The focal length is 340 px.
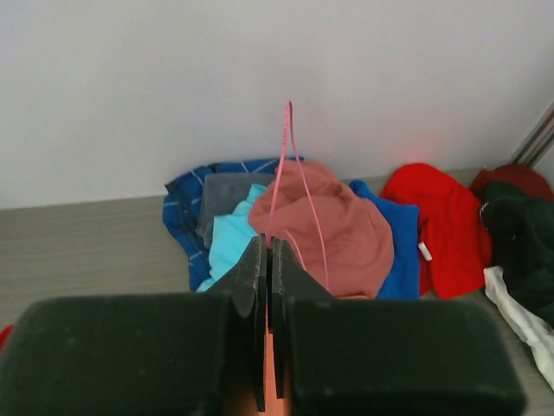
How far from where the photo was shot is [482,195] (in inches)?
22.31

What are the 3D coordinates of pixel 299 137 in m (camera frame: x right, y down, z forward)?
(0.036, -0.118, 0.568)

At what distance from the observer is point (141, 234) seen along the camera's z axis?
0.633m

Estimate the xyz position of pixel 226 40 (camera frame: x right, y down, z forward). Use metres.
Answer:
(-0.065, -0.208, 0.419)

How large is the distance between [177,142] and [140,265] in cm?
22.7

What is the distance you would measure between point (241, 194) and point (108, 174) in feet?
0.848

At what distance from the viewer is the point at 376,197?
1.908 feet

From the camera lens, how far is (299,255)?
50.0 cm

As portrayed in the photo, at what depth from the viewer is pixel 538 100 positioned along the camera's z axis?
0.523m

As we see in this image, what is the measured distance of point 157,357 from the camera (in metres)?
0.031

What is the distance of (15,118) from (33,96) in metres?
0.062

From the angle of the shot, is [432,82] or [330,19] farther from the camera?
[432,82]

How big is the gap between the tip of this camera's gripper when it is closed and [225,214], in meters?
0.422

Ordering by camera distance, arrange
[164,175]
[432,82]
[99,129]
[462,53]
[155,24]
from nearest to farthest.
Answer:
[155,24]
[462,53]
[432,82]
[99,129]
[164,175]

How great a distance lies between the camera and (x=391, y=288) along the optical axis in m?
0.518

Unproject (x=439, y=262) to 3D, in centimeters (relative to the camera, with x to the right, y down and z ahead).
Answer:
(24.1, 8.2, 50.5)

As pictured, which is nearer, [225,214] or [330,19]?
[330,19]

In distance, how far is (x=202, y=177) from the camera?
0.586 m

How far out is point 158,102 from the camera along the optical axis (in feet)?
1.618

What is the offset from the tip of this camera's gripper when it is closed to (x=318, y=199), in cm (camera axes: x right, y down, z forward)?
(6.1, -3.0, 35.2)

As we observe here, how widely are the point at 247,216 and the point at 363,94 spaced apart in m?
0.254

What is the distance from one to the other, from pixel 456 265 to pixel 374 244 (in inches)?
5.12

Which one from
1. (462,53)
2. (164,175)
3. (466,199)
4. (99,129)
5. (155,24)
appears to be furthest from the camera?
(164,175)

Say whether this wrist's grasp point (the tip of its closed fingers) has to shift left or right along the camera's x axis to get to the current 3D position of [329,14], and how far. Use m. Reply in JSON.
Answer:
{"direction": "right", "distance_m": 0.063}

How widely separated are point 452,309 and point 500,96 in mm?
606

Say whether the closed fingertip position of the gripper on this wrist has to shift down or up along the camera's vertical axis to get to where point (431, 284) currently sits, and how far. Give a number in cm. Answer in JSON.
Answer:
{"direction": "down", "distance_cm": 10.1}

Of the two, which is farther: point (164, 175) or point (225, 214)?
point (164, 175)
